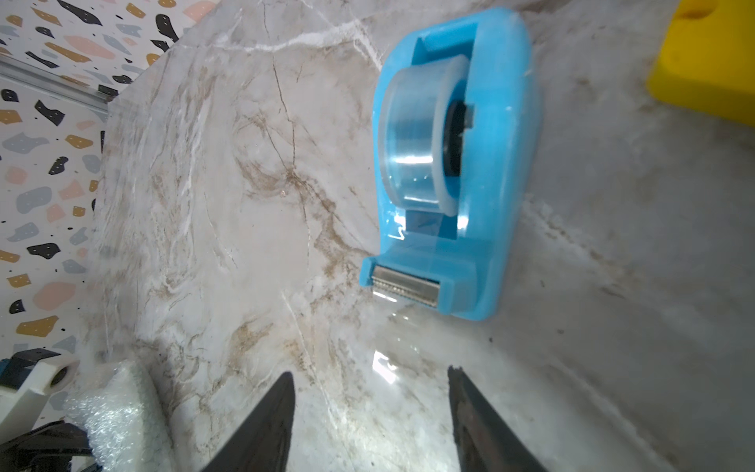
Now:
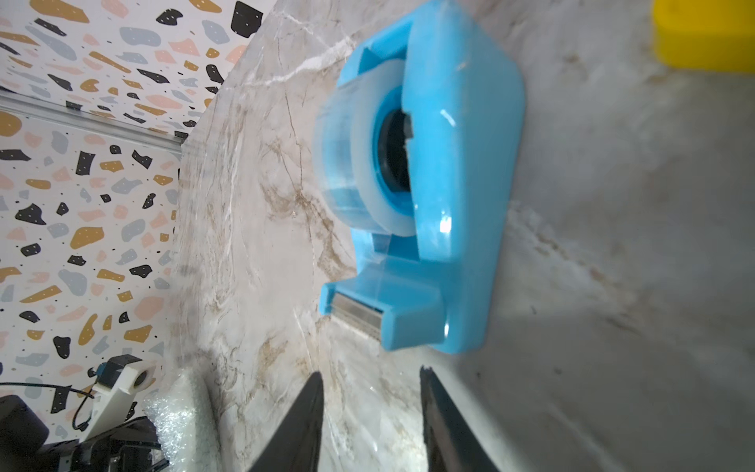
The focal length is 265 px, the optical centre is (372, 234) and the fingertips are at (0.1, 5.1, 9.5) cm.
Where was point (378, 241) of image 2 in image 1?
[410, 221]
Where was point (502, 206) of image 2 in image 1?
[520, 197]
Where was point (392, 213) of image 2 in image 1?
[445, 194]
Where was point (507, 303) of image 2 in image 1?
[519, 278]
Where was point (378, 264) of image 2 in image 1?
[410, 242]
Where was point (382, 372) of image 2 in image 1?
[390, 346]
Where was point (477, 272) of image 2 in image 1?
[500, 251]
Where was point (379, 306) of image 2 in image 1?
[433, 277]
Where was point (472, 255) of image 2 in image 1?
[505, 235]
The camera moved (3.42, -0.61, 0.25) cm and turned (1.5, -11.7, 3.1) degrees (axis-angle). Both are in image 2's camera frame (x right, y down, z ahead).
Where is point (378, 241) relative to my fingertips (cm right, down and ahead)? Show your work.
Same point in image 1: (410, 221)
Lens distortion: small
Corrected for the turn = (410, 221) rotated by (-1.5, 11.7, -3.1) degrees = (467, 224)
Parallax in x = 467 - 378 = 89 px
Pixels from centre = 467 - 372 = 95 px
Depth = (focal length * move right - pixels from centre * move ahead) / parallax = (265 * 3.42 - 95 * 0.25) / 89 = (906.3 - 23.75) / 89 = 882.55 / 89 = 9.9 cm
Right of the camera = (x - centre x) * depth / focal length = (378 - 372) * 9.9 / 265 = 0.2 cm
Down from the camera = (y - centre y) * depth / focal length = (241 - 234) * 9.9 / 265 = 0.3 cm
Offset = (right, down, depth) - fingertips = (0.2, 0.3, 9.9) - (0.1, 5.1, 9.5) = (0.1, -4.8, 0.4) cm
Would closing now pinch that exact spot? no
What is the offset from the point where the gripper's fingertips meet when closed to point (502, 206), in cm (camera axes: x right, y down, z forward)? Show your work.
Same point in image 1: (520, 197)
Lens distortion: small
Corrected for the turn = (520, 197) rotated by (-1.5, 11.7, -3.1) degrees = (598, 188)
Parallax in x = 598 - 502 = 96 px
Pixels from centre = 598 - 372 = 226 px
Depth = (focal length * move right - pixels from centre * move ahead) / parallax = (265 * 3.42 - 226 * 0.25) / 96 = (906.3 - 56.5) / 96 = 849.8 / 96 = 8.9 cm
Right of the camera = (x - centre x) * depth / focal length = (502 - 372) * 8.9 / 265 = 4.4 cm
Down from the camera = (y - centre y) * depth / focal length = (206 - 234) * 8.9 / 265 = -0.9 cm
Offset = (right, down, depth) - fingertips = (4.4, -0.9, 8.9) - (0.1, 5.1, 9.5) = (4.3, -6.0, -0.6) cm
Would closing now pinch that exact spot? no
